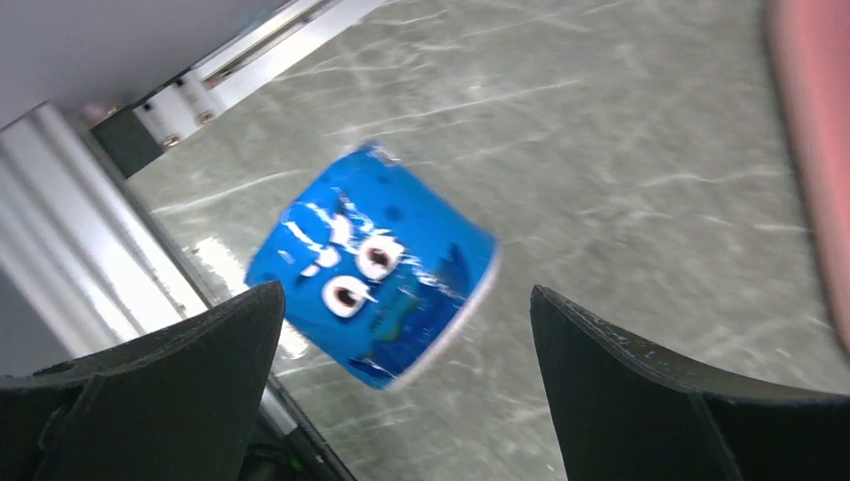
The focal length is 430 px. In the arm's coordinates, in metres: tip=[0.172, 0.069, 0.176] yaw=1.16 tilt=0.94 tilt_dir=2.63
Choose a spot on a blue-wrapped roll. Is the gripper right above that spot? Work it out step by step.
Blue-wrapped roll: at (372, 292)
Going straight down, the gripper lands at: (394, 284)
Error right in the picture: about -0.010 m
Error up in the picture: about -0.003 m
Picture right, in the arm's axes = (cos(yaw), sin(yaw)) = (cos(1.16), sin(1.16)) = (0.399, 0.917)
Picture up, in the arm's axes = (-sin(yaw), cos(yaw)) = (-0.917, 0.399)
Move = error right * picture right + error up * picture up = -0.010 * (0.399, 0.917) + (-0.003) * (-0.917, 0.399) = (-0.001, -0.010) m
Goal = tip + move = (0.172, 0.069) + (-0.001, -0.010) = (0.171, 0.059) m
Distance to move = sqrt((-0.001)^2 + (-0.010)^2) = 0.010 m
Lined up (within 0.02 m)? 0.010 < 0.02, so yes
